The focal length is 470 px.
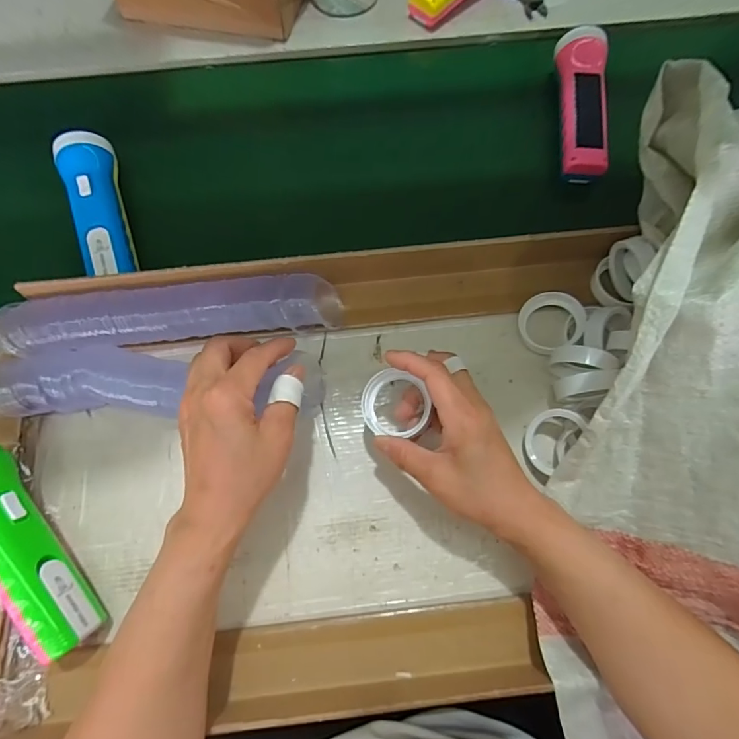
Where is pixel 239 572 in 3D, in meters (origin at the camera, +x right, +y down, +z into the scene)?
(-0.101, 0.158, 0.365)

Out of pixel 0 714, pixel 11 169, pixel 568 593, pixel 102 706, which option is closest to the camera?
pixel 102 706

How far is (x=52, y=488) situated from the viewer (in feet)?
1.26

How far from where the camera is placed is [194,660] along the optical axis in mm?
270

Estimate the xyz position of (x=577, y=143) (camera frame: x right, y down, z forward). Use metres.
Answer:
(0.208, -0.225, 0.466)

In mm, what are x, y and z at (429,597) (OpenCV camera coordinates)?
(47, 176, 360)

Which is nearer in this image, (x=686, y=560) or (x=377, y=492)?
(x=686, y=560)

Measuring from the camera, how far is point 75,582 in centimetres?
34.0

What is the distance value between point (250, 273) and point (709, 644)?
0.40 meters

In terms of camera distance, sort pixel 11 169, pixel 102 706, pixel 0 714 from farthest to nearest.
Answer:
pixel 11 169
pixel 0 714
pixel 102 706

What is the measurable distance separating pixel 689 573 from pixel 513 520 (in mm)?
116

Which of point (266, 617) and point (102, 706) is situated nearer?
point (102, 706)

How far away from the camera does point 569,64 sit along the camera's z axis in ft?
1.62

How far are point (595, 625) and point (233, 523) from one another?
9.06 inches

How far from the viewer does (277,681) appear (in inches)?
13.37

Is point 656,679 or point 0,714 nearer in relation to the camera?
point 656,679

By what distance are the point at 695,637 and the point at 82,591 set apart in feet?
1.30

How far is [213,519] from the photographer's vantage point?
27.2cm

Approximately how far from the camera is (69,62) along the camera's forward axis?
1.746ft

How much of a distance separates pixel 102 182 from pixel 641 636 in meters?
0.56

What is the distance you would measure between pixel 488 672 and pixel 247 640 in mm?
179

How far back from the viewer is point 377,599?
14.13 inches

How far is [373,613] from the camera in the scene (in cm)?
35.2
